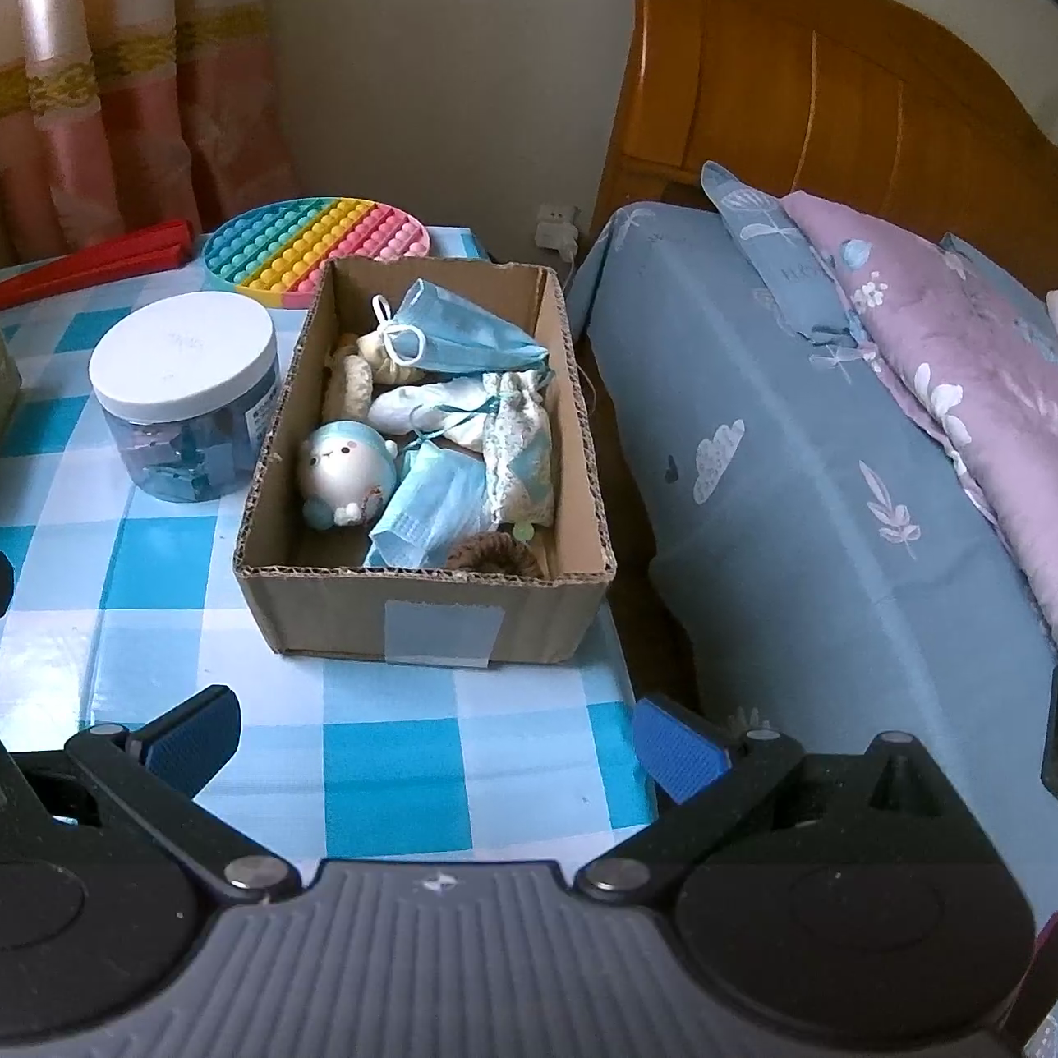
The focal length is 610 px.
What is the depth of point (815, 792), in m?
0.07
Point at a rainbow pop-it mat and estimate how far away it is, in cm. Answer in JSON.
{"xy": [316, 245], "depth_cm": 46.7}
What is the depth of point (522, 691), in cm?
25.8
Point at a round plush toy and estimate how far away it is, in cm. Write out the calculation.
Position in the image: (344, 471)
Endpoints: (299, 479), (395, 469)
Span in the image = √((395 - 299)² + (479 - 469)²) = 97 px
Actual span ≈ 4.4 cm
Distance = focal length × actual span / span in the image = 610 × 4.4 / 97 = 27.7 cm
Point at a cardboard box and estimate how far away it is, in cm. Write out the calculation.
Position in the image: (435, 623)
Endpoints: (262, 451), (596, 470)
Span in the image = √((596 - 262)² + (470 - 451)²) = 335 px
Actual span ≈ 13.7 cm
Distance = focal length × actual span / span in the image = 610 × 13.7 / 335 = 24.9 cm
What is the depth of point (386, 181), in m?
1.06
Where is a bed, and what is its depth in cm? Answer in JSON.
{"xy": [829, 483], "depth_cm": 53.3}
